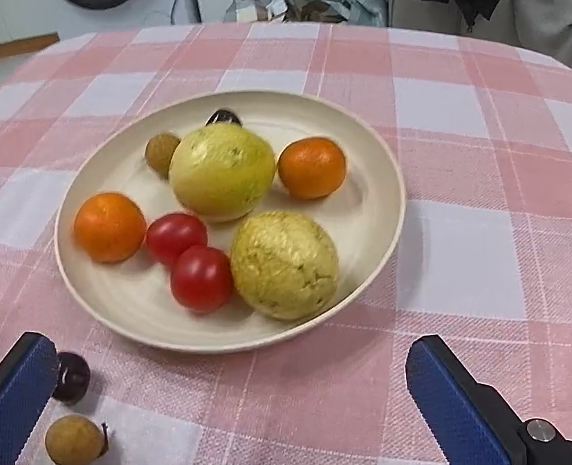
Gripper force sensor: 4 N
Please report the distance between the lens and the smooth cream plate near (378, 158). (Unit: centimetres) Number only.
Answer: 24.4
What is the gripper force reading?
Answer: 4 N
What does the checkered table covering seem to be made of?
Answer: It seems to be made of woven fabric.
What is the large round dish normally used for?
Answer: It is normally used for holding or serving food.
The surface at (460, 267) — depth (centimetres)? Number only.
Answer: 21.7
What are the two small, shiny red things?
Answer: Cherry tomatoes, by the look of them
From this vantage point, how far off is the surface at (521, 372) (centimetres)? Number only.
Answer: 17.5
